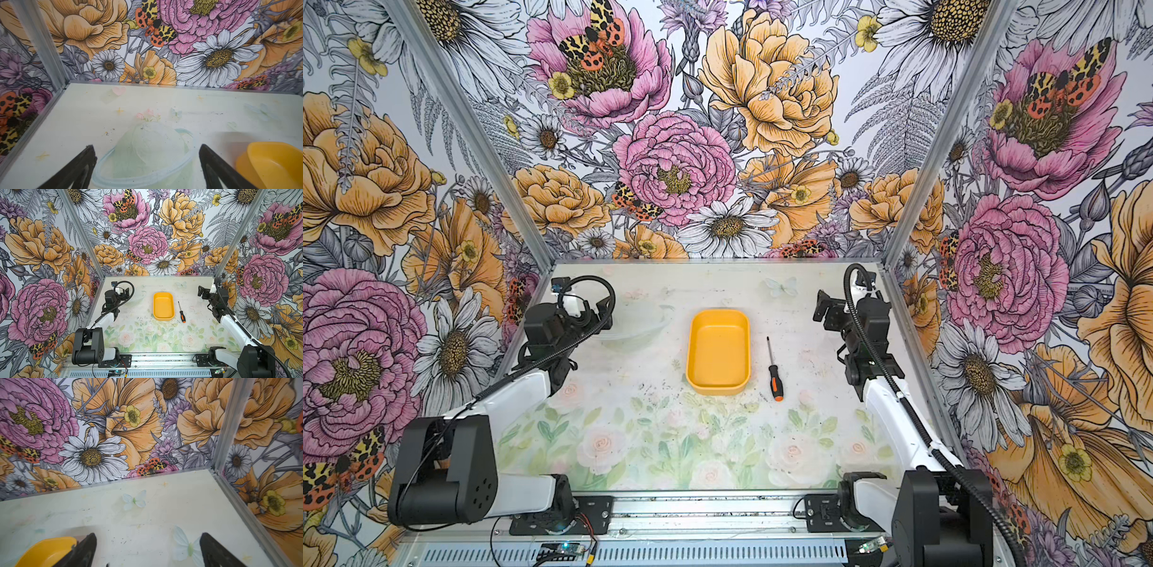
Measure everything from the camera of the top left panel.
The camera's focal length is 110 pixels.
how far left-right is the bin at x=270, y=160 relative to the hand
(Unit: inches) A rough figure will do.
Answer:
right 13 inches
By how much should the gripper move forward to bring its tips level with the bin at x=270, y=160 (inches)? A rough figure will do.
Answer:
5 inches
Tell me whether the bin at x=270, y=160 is above or below the gripper axis in the wrist view, and how far. (Unit: inches) A rough figure will do.
Answer:
down 8 inches
